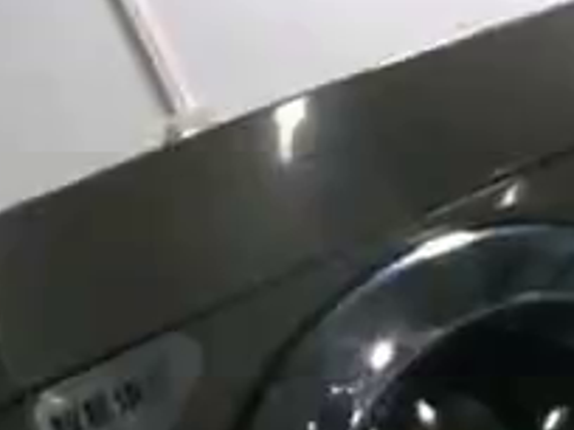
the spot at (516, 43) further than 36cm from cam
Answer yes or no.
yes

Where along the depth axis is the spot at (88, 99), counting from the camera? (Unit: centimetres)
approximately 169cm

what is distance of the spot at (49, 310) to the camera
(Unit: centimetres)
approximately 65cm

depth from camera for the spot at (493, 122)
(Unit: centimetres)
approximately 78cm

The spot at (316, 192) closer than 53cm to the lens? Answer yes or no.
no

